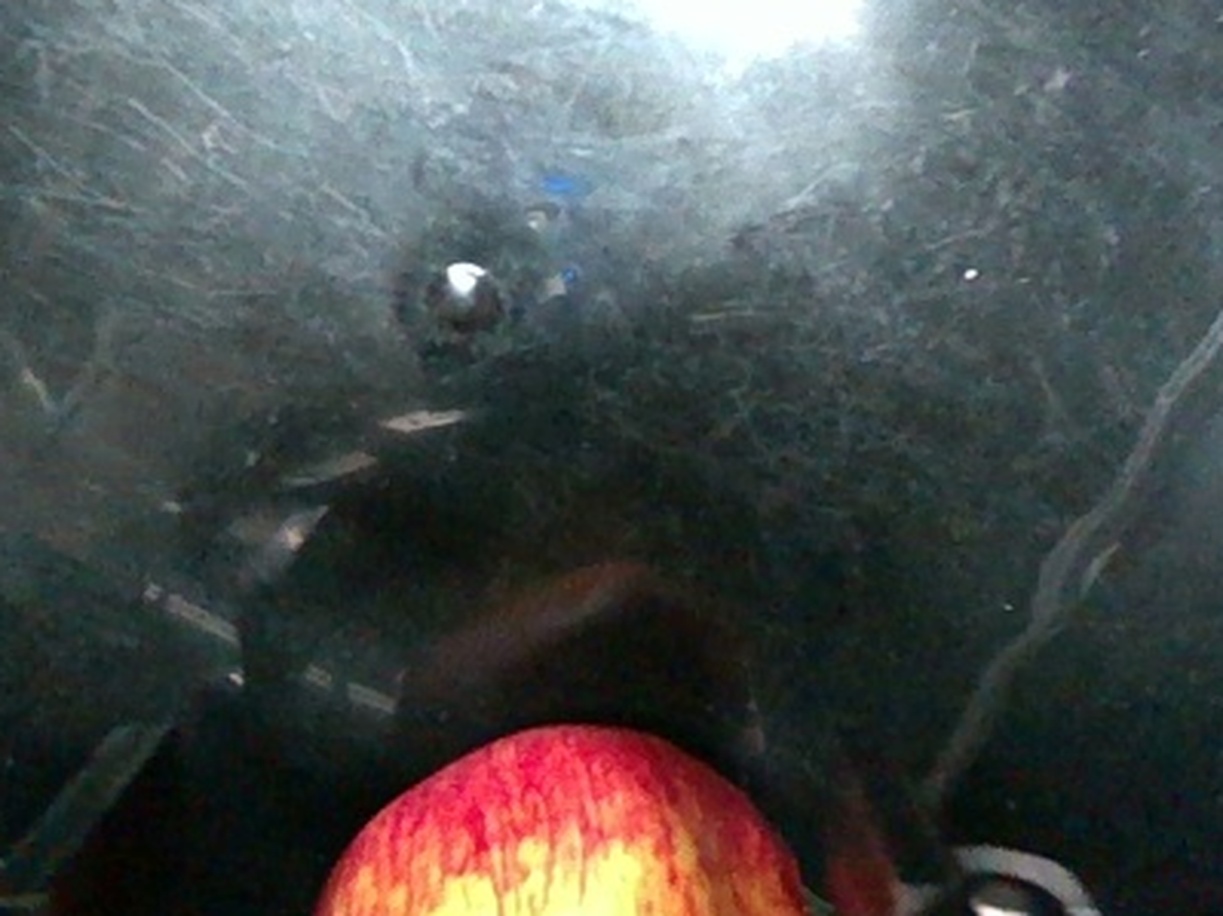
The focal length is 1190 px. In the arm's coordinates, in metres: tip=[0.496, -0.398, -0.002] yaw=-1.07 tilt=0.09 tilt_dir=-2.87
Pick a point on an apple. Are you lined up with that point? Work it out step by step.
Apple: at (577, 877)
Spot straight below the gripper: (508, 756)
Offset right in the image ≈ 0.010 m
Offset up in the image ≈ 0.003 m
Image right, in the arm's axes = (cos(yaw), sin(yaw)) = (cos(-1.07), sin(-1.07)) = (0.480, -0.877)
Image up, in the arm's axes = (-sin(yaw), cos(yaw)) = (0.877, 0.480)
Move = offset right × image right + offset up × image up = 0.010 × (0.480, -0.877) + 0.003 × (0.877, 0.480) = (0.007, -0.007) m
Target = tip + move = (0.496, -0.398) + (0.007, -0.007) = (0.503, -0.405) m
Length of the move = √(0.007² + (-0.007)²) = 0.010 m
Lined up (within 0.02 m)? 0.010 < 0.02, so yes
